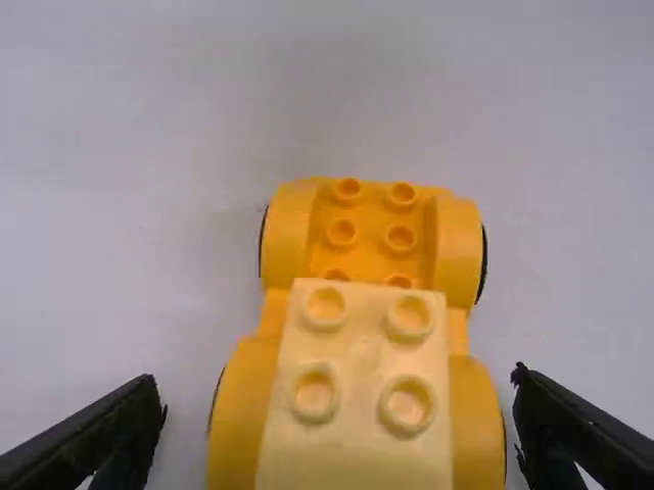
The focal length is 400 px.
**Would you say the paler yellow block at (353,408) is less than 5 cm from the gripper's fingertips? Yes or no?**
Yes.

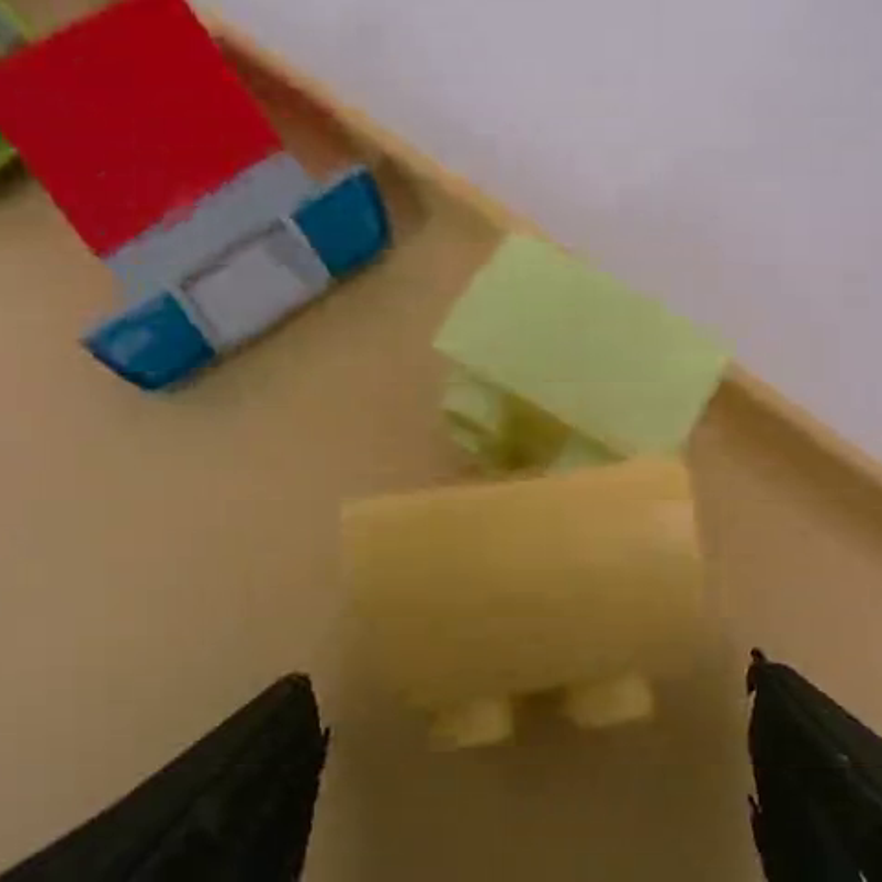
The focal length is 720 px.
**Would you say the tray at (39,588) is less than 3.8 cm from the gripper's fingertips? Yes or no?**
No.

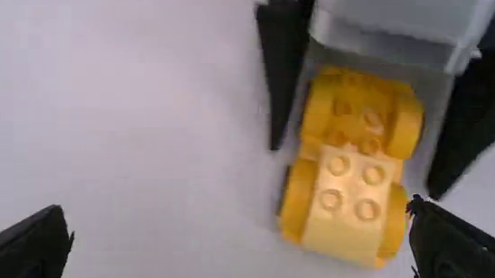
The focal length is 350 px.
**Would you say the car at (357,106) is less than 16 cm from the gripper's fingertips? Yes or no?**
Yes.

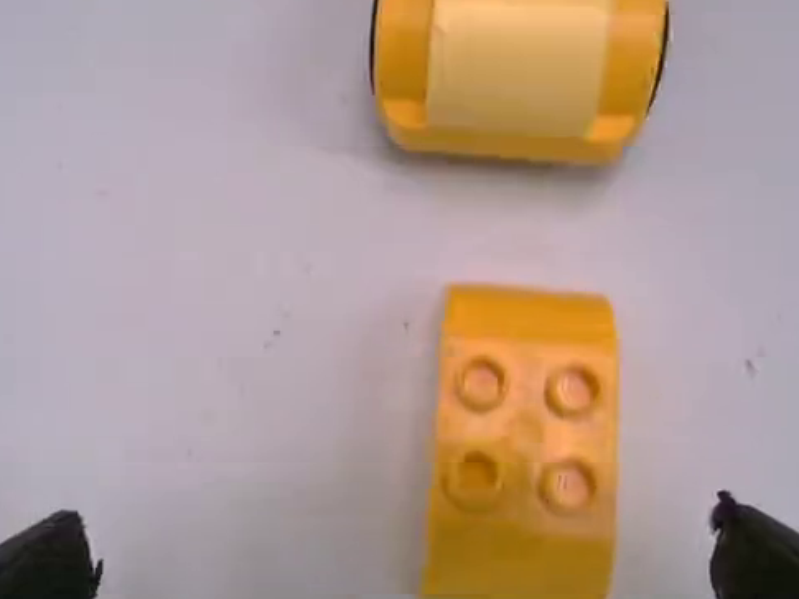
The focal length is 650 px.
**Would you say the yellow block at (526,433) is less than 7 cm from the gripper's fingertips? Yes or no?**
Yes.

